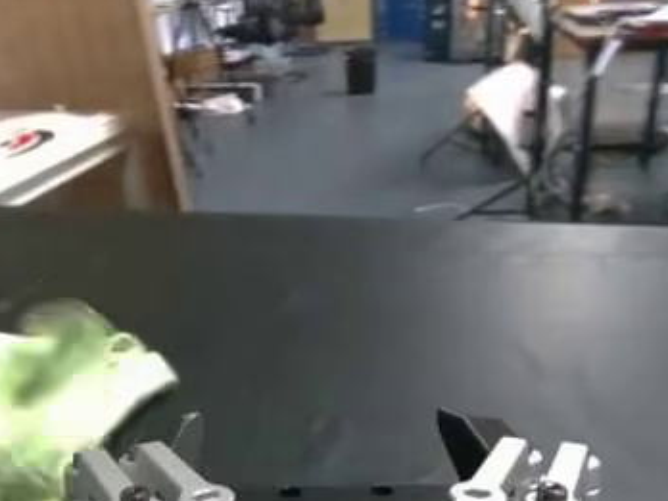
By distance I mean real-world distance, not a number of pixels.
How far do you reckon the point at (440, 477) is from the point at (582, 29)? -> Estimated: 211.5 cm.
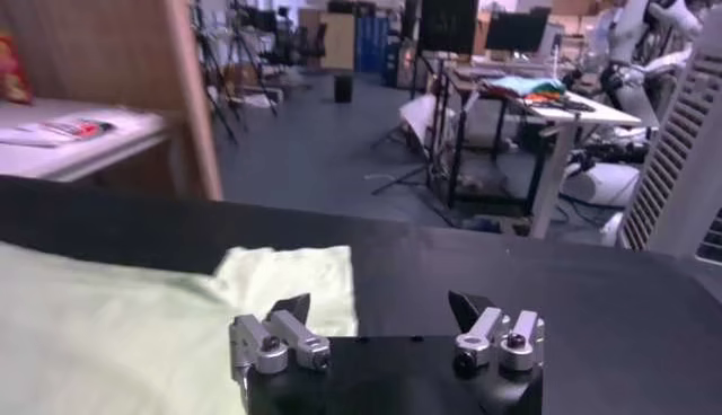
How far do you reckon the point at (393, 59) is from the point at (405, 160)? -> Estimated: 379.5 cm.
